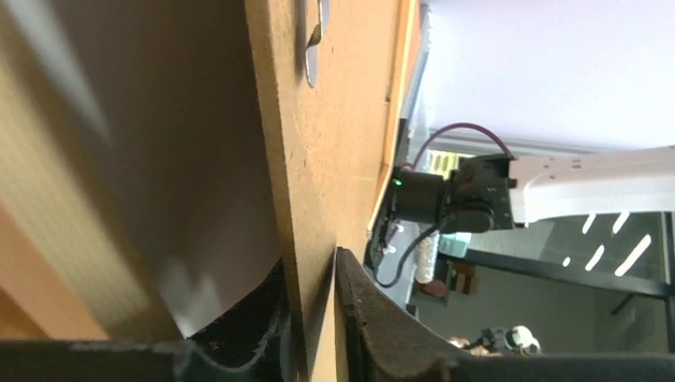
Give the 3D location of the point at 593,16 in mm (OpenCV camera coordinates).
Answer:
(356, -242, 657)

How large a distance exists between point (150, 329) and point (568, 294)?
17.135ft

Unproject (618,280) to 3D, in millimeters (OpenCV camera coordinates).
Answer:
(2630, 843, 4385)

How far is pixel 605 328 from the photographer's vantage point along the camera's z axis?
453.3 centimetres

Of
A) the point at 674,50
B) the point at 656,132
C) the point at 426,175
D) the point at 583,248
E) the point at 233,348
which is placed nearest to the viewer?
the point at 233,348

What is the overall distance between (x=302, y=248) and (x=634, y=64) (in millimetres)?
766

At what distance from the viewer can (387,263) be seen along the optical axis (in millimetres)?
647

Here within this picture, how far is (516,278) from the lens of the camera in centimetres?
478.4

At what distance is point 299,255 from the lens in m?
0.111

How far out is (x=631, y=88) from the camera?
73.4 cm

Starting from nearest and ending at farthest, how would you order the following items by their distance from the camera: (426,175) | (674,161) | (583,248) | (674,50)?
(674,161) < (426,175) < (674,50) < (583,248)

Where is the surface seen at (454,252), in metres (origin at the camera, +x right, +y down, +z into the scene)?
(1.094, 0.584, 4.397)

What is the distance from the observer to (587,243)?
4493 millimetres

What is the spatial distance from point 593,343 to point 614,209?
4839 millimetres

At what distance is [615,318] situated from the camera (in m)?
4.502

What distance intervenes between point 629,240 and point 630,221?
0.602ft

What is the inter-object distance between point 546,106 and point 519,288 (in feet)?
14.355

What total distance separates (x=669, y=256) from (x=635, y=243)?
279mm

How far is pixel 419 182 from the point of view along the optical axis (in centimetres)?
56.1

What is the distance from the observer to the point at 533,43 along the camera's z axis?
0.719 metres

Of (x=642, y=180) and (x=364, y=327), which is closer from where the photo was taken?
(x=364, y=327)

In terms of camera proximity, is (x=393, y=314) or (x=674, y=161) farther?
(x=674, y=161)
